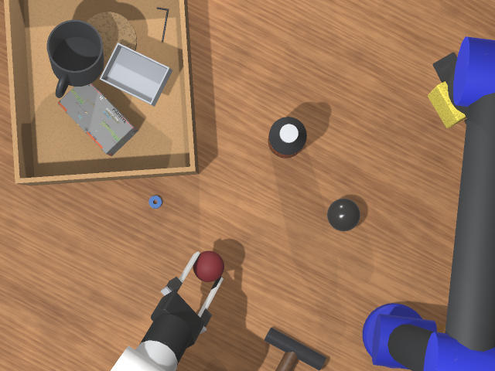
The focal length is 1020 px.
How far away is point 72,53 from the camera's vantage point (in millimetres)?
1747

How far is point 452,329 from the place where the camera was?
118.8 centimetres

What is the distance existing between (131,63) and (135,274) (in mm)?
372

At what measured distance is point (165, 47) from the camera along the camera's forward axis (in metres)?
1.823

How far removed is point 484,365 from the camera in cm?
115.9

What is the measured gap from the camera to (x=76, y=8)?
182.6 cm

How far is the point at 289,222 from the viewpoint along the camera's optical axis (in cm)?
181.6

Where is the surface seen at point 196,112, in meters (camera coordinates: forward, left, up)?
(1.823, 0.092, 0.130)

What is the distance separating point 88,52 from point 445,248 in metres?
0.712

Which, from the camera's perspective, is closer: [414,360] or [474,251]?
[474,251]

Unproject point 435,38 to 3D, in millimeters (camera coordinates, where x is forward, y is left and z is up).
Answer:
(1826, -335, 263)

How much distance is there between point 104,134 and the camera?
1.743 m

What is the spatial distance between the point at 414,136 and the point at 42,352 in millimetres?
762

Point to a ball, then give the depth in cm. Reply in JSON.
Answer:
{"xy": [343, 215], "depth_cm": 175.8}

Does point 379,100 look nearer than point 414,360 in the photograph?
No

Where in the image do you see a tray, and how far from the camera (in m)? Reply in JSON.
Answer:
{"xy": [136, 74], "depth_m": 1.749}

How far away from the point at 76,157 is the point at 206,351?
415mm

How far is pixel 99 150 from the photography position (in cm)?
181.8

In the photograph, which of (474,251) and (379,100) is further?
(379,100)
